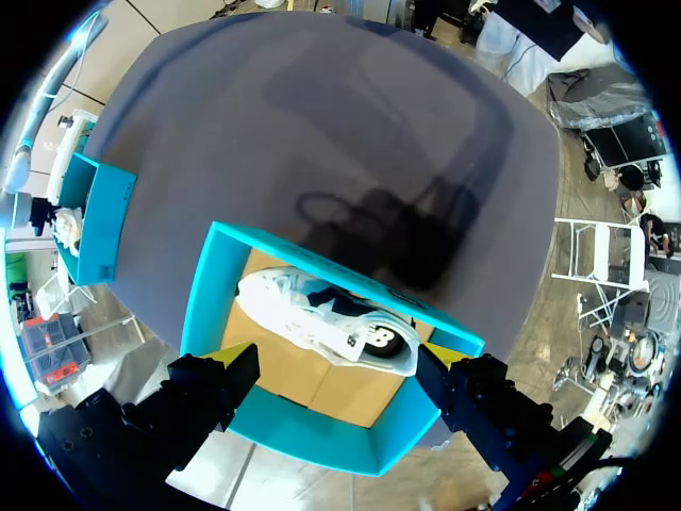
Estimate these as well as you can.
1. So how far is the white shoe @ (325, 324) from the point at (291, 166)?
My estimate is 27.1 centimetres.
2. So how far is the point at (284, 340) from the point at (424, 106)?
My estimate is 52.6 centimetres.
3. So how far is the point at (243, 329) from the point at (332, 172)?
My estimate is 32.4 centimetres.
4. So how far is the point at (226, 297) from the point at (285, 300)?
My estimate is 12.8 centimetres.
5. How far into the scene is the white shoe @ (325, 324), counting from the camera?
I'd estimate 27.1 centimetres.
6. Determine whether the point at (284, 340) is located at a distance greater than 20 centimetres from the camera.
Yes.
